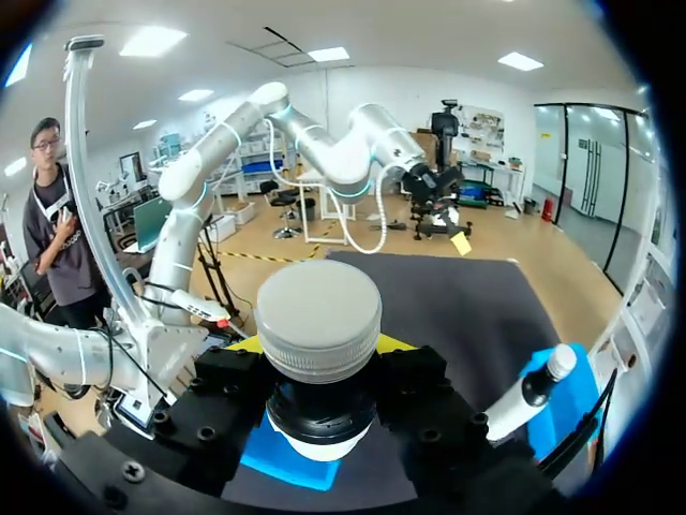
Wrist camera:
What's the camera's distance to pixel (x=188, y=144)? Reply in plain English. -> About 4.297 metres.
What's the camera's distance to pixel (x=220, y=88)? Reply in plain English. -> About 3.423 metres.
What's the camera's distance to pixel (x=162, y=152)? Reply in plain English. -> About 4.169 metres.
